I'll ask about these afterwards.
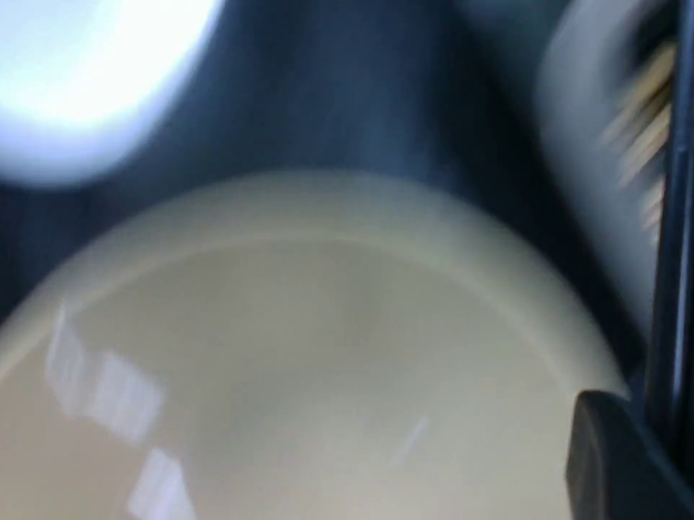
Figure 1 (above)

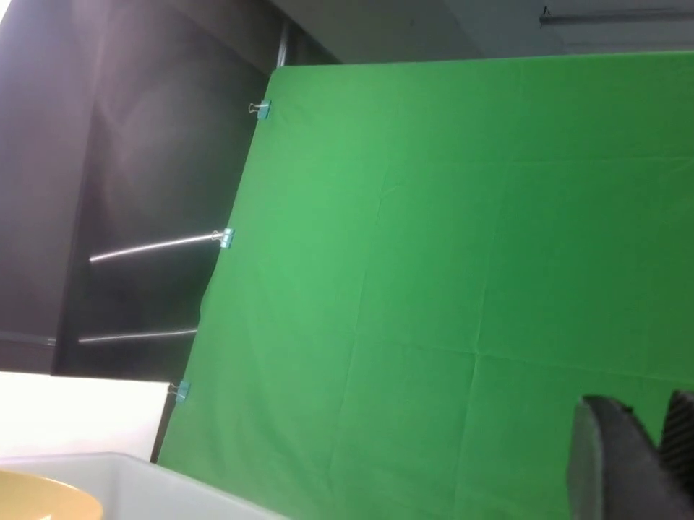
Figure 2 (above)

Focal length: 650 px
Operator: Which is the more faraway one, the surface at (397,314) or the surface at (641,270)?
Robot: surface at (397,314)
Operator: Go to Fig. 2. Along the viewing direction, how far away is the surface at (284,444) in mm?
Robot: 896
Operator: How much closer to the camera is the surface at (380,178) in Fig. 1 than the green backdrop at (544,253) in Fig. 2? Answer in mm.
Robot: 474
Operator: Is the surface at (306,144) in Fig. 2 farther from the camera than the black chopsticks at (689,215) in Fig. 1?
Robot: Yes.
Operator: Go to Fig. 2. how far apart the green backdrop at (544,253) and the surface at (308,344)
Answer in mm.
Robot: 347
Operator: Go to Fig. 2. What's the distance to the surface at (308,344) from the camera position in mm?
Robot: 903
